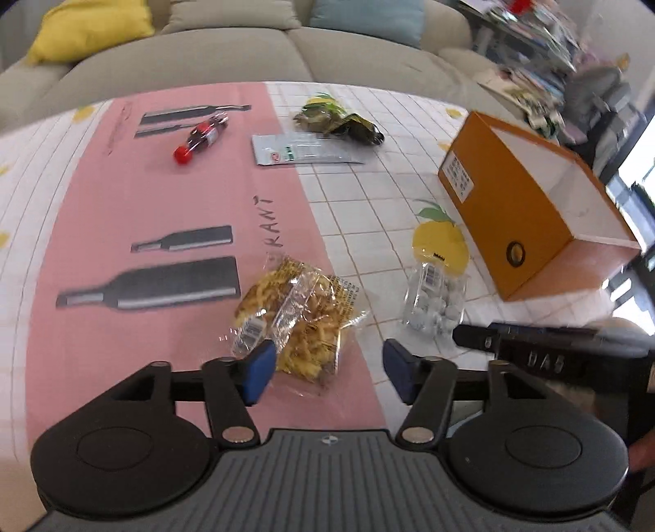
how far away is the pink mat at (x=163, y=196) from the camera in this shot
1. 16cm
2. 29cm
2. 29cm
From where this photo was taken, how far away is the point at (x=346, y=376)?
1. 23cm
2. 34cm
1. 23cm
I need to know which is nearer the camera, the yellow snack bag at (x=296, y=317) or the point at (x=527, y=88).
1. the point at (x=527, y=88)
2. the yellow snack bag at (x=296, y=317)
2. the yellow snack bag at (x=296, y=317)
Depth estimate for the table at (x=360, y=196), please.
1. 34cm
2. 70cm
1. 34cm
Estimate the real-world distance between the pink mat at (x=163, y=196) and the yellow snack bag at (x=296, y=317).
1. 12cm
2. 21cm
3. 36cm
2. 21cm
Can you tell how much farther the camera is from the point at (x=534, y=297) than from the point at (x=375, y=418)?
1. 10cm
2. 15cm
1. 10cm
